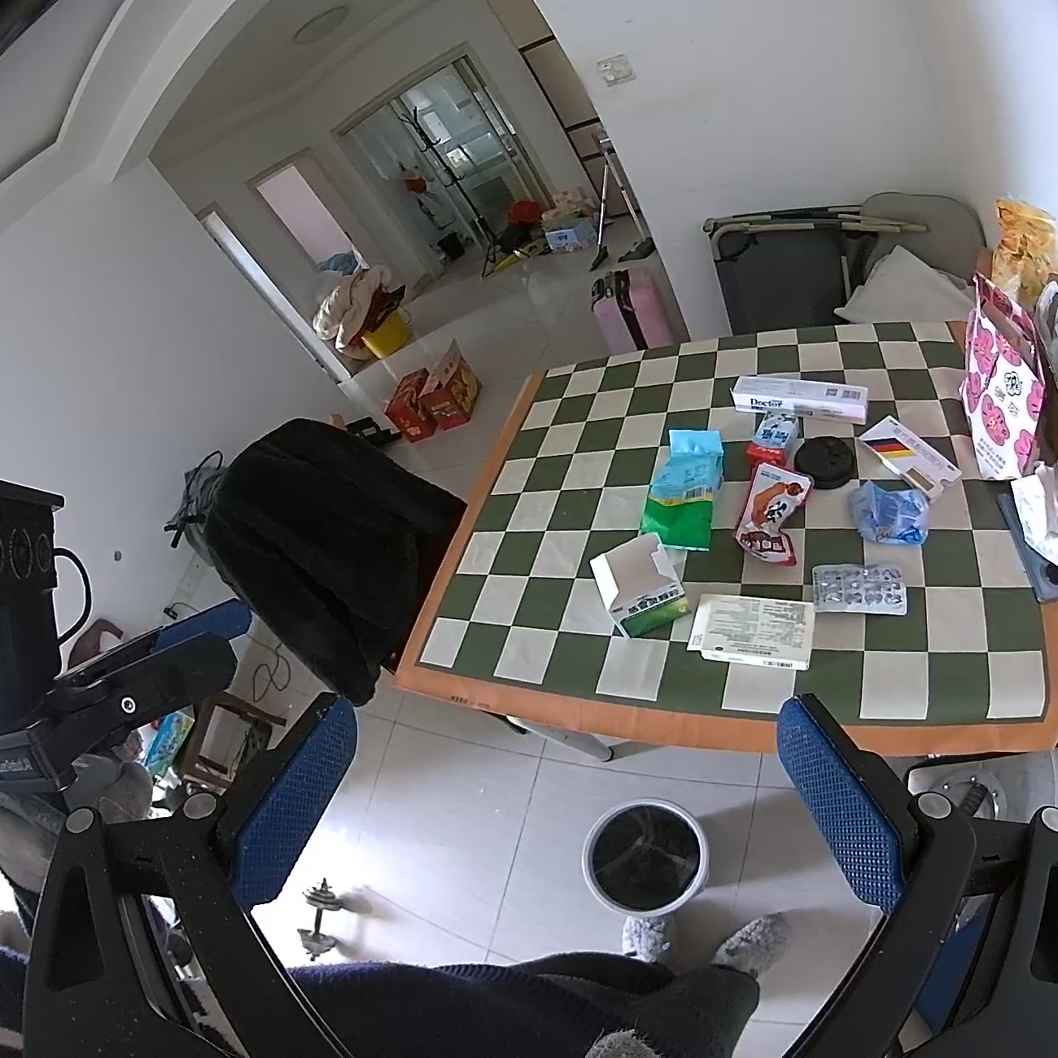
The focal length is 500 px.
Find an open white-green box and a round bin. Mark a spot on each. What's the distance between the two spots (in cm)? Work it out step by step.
Open white-green box: pixel (640, 593), depth ≈ 53.2 cm
Round bin: pixel (644, 855), depth ≈ 95.0 cm
Offset in the image plane ≈ 62.7 cm
Depth offset = 95.0 - 53.2 = 41.8 cm
Straight-line distance = √(offset in the image plane² + depth offset²) = √(62.7² + 41.8²) = 75.4 cm
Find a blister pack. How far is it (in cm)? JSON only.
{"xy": [860, 589], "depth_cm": 48.6}
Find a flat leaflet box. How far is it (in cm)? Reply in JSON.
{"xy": [752, 631], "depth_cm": 51.4}
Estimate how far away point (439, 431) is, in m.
2.517
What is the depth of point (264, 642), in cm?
215.1
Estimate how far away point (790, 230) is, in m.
1.058
